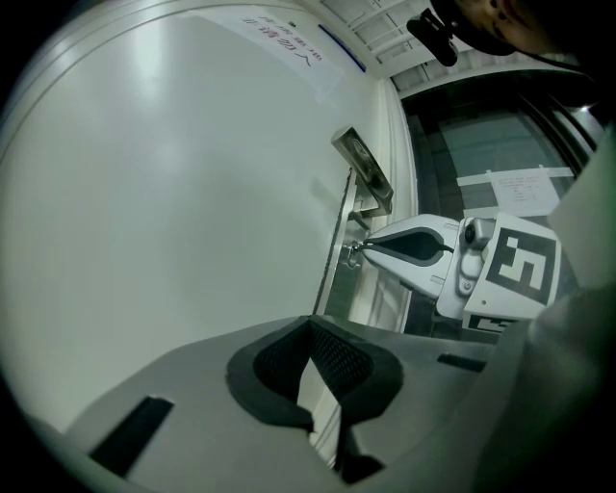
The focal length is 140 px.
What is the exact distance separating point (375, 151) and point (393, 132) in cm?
14.3

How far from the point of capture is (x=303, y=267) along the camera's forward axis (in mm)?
163

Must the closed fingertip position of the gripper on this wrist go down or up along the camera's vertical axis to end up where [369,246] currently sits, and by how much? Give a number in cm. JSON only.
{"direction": "up", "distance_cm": 5.1}

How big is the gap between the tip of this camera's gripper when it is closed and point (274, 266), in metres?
0.062

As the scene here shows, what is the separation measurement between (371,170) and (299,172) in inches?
3.21

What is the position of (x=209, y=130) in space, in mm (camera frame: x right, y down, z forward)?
(-93, -106, 98)

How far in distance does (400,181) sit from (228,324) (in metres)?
0.408

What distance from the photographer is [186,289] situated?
0.092m

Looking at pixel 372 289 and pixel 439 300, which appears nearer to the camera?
pixel 439 300

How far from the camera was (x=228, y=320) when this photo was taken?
4.37 inches

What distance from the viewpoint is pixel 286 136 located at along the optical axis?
0.150 m

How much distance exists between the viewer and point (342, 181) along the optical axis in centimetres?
21.2

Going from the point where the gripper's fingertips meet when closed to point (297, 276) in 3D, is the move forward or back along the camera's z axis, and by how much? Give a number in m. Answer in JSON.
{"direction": "forward", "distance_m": 0.048}

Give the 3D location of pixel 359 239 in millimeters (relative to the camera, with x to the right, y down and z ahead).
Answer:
(77, -9, 215)

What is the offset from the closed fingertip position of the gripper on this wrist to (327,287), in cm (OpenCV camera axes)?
(1.5, 0.0, 6.9)

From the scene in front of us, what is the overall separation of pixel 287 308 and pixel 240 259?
7.3 centimetres

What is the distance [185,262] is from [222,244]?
1.32 inches

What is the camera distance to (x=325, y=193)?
0.617ft

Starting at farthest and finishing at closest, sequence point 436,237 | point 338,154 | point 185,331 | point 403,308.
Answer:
1. point 403,308
2. point 338,154
3. point 436,237
4. point 185,331

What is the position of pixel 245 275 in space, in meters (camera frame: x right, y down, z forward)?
(-0.057, 0.028, 0.123)

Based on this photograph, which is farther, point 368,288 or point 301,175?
point 368,288

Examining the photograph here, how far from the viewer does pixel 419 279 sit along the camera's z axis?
12.2 cm

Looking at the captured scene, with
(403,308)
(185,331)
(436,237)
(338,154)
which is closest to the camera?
(185,331)

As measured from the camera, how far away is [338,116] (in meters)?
0.217

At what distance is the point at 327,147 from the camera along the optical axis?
0.194 m

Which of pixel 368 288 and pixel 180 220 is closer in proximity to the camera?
pixel 180 220
